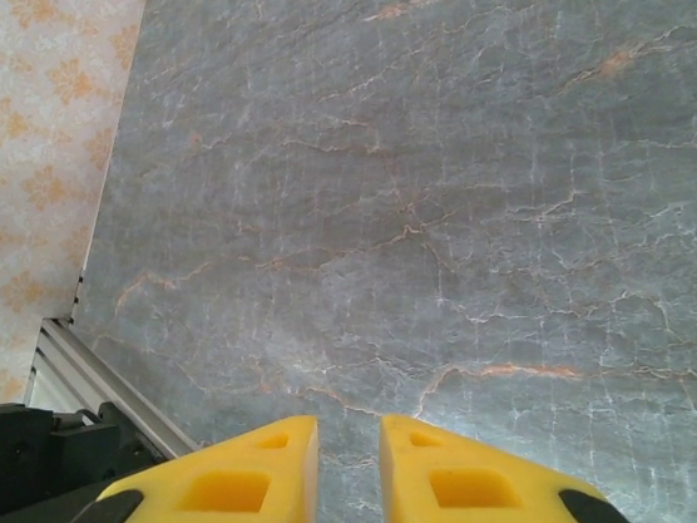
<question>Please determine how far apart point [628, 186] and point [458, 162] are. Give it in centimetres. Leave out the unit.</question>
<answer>9.9</answer>
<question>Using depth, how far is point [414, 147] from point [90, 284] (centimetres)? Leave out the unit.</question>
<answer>46.8</answer>
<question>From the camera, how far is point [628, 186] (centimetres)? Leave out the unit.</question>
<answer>25.1</answer>
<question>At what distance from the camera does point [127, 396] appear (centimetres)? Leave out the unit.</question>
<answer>52.4</answer>
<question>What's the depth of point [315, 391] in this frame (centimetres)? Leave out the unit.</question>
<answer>36.8</answer>
